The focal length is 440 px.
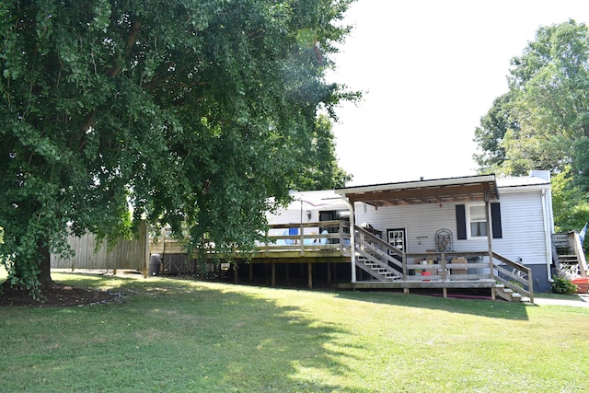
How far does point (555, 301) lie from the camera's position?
1213 centimetres

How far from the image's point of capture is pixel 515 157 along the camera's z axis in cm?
3322

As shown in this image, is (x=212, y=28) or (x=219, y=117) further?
(x=219, y=117)

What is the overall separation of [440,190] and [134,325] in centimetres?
897

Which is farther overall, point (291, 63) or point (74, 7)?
point (291, 63)

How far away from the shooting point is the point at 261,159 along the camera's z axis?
877 cm

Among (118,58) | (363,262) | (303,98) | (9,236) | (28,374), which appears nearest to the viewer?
(28,374)

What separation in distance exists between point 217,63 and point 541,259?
12767 mm

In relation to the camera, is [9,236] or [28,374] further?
[9,236]

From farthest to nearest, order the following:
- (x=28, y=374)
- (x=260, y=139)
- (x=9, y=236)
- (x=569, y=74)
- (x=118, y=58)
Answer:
(x=569, y=74), (x=260, y=139), (x=118, y=58), (x=9, y=236), (x=28, y=374)

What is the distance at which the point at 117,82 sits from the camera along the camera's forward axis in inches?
281

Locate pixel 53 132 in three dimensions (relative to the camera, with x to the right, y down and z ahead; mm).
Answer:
(-3731, -999, 6848)

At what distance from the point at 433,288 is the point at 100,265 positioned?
12.0 metres

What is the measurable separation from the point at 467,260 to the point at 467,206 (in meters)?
2.06

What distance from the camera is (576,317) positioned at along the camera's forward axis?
9234mm

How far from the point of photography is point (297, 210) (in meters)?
17.8

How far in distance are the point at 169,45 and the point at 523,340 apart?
7267 millimetres

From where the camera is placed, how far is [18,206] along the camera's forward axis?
678 centimetres

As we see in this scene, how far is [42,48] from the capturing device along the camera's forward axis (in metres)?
6.03

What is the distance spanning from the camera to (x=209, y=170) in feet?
28.5

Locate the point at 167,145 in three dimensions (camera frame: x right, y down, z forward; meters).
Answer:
(-2.46, -0.98, 8.57)

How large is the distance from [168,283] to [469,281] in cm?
860

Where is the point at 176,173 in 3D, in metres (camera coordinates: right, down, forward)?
(-2.12, -0.41, 7.93)
